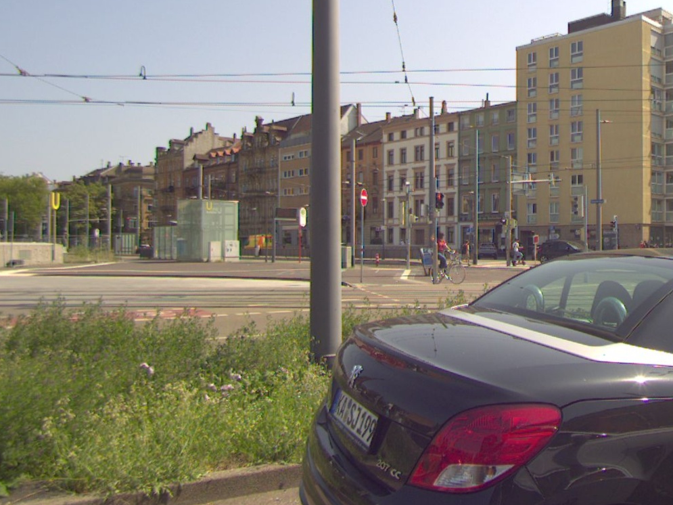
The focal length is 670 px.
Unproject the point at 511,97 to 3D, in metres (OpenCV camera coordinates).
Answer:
(19.62, -16.80, 72.36)

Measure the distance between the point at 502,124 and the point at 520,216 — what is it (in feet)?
34.5

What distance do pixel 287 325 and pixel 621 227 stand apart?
61.1m

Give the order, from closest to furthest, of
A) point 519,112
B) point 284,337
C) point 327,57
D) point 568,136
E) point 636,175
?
point 327,57 → point 284,337 → point 636,175 → point 568,136 → point 519,112

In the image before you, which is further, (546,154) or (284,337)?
(546,154)

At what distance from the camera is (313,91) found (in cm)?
604

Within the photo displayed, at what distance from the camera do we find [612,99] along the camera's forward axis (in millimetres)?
62392

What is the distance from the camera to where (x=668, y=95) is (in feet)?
204

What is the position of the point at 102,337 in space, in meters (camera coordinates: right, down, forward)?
(-1.96, 0.69, 6.23)

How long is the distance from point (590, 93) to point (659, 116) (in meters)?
7.46

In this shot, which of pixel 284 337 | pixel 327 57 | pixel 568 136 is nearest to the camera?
pixel 327 57

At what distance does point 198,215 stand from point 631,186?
40.0 meters

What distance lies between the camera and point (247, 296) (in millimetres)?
17522

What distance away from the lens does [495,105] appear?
75007 mm

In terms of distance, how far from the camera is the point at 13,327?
21.5ft

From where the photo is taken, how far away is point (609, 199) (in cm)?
6296

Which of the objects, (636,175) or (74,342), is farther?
(636,175)

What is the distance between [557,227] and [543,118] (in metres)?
11.6

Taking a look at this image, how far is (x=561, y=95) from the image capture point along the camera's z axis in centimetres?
6738

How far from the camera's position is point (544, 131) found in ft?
228

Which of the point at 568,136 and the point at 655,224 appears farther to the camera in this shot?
the point at 568,136

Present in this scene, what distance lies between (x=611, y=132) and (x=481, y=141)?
1747 centimetres

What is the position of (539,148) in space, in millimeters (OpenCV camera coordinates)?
(22023, -10914, 69853)
